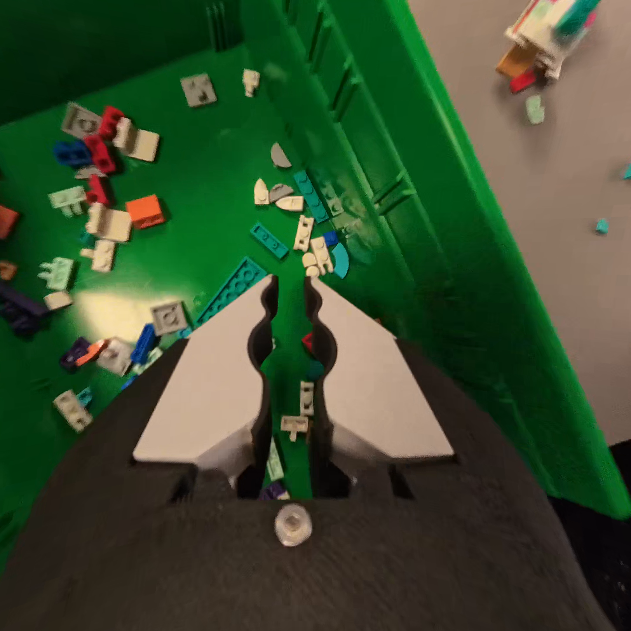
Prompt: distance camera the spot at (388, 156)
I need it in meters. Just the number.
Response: 0.125

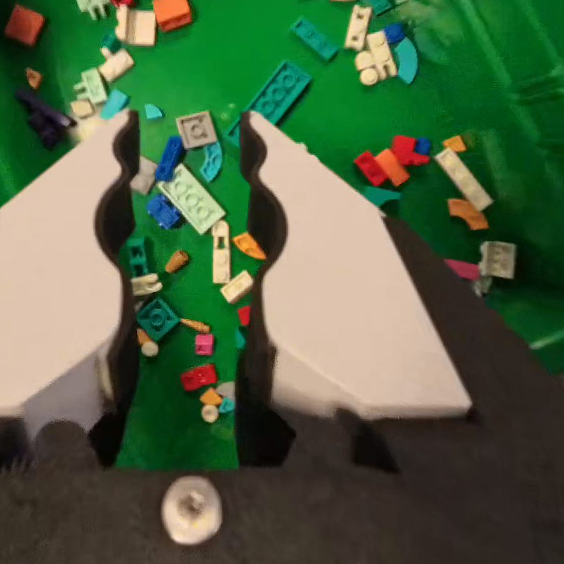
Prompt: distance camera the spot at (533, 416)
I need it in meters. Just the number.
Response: 0.074

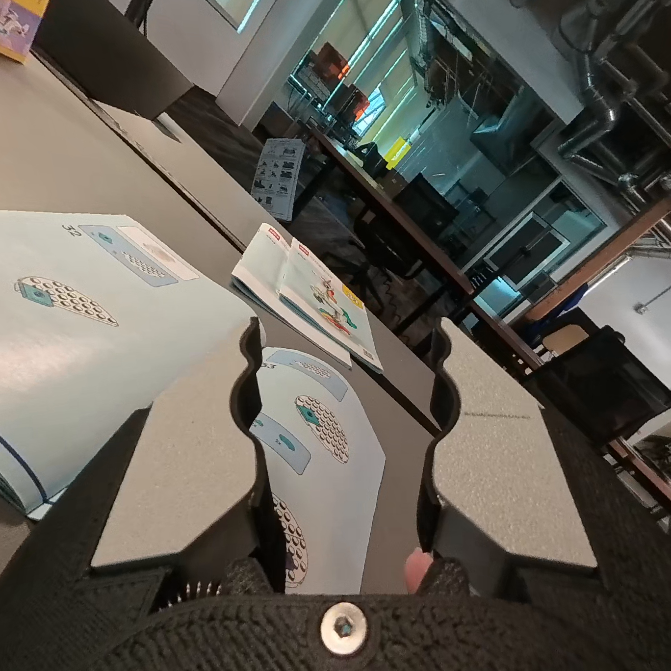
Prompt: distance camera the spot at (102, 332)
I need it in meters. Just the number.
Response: 0.177

